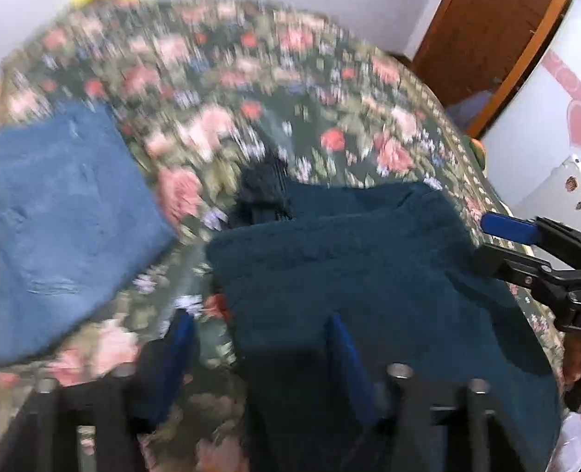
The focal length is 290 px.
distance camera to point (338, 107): 294 mm
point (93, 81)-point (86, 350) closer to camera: Point (86, 350)
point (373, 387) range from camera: 69 mm
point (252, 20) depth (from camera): 404 mm
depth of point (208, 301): 166 mm
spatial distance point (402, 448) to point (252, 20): 574 mm
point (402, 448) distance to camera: 46 mm
